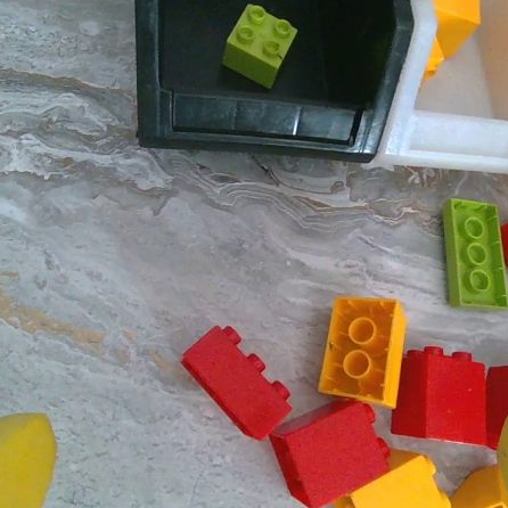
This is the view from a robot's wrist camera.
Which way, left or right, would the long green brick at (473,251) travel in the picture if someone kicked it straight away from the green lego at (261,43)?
right
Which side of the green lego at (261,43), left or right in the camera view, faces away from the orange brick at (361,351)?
left
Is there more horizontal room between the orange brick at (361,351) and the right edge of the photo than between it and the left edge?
no
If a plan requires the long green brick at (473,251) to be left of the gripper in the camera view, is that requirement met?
no
